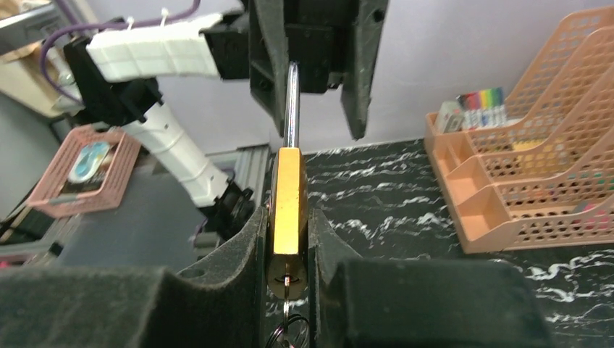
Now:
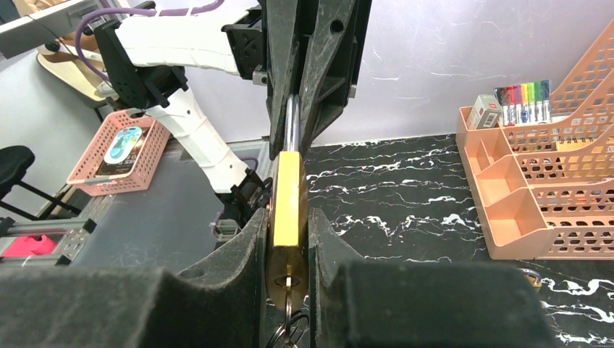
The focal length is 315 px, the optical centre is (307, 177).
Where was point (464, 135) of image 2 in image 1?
[432, 139]
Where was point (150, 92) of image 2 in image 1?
[126, 108]
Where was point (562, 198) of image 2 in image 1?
[522, 193]
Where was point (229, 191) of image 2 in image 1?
[212, 203]
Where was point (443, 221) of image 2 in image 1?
[419, 221]
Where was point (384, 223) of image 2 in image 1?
[364, 226]
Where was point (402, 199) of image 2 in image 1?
[379, 202]
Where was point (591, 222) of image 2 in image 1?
[547, 213]
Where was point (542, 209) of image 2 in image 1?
[506, 204]
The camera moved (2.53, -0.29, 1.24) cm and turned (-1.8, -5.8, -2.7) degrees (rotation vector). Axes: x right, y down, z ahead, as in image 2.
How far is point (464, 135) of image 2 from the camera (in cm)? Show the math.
Same point in image 1: (432, 139)
Lens distortion: small
Without the rotation = (432, 139) rotated by (1.8, 5.8, 2.7) degrees = (473, 134)
Shift in x = 473 - 464 = 9 px, too small to triangulate
Estimated depth ≈ 66.1 cm
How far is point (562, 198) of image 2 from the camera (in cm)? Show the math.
Same point in image 1: (522, 193)
Lens distortion: small
Without the rotation = (522, 193) rotated by (1.8, 5.8, 2.7) degrees = (571, 196)
Shift in x = 571 - 562 = 9 px, too small to triangulate
Estimated depth ≈ 52.8 cm
